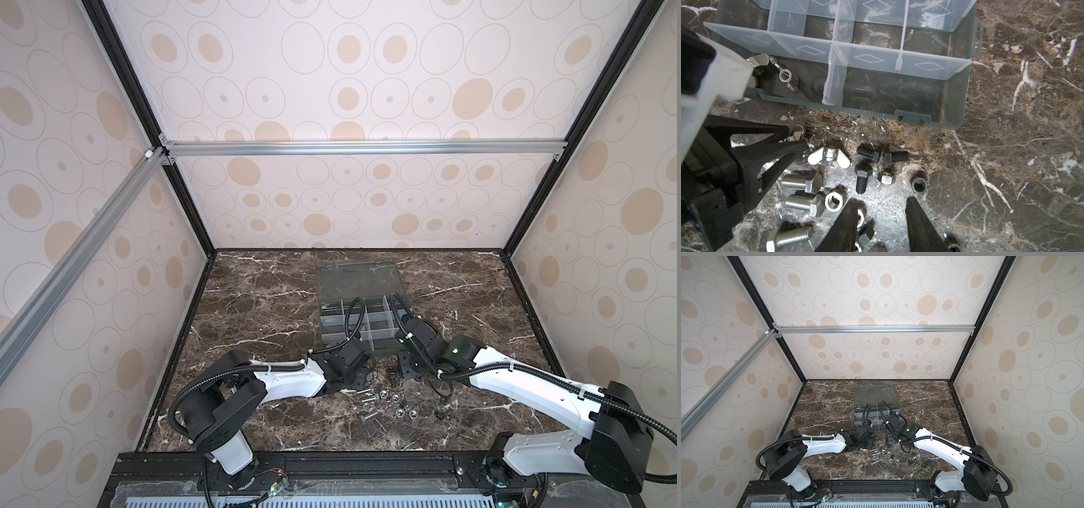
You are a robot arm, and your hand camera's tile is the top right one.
What's the distance from my viewpoint to the point at (804, 131)? In centimetres, please.
20.5 cm.
What's the z-distance of the point at (938, 98) from the camera? In centimetres, please.
19.9 cm.
is the point at (840, 96) further away than 9.5 cm from cam
Yes or no?
Yes.
